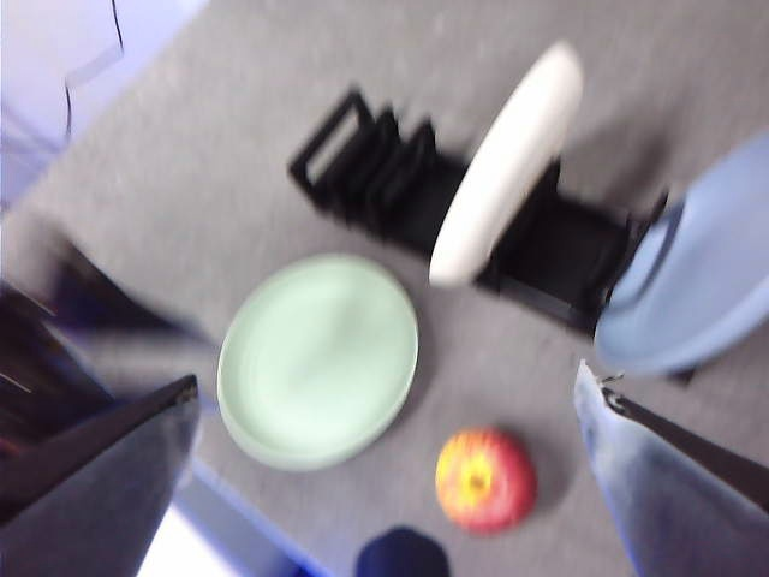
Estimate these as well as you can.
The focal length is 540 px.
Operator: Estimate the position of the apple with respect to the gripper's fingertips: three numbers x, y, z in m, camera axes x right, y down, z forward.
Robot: (0.063, 0.107, 0.240)
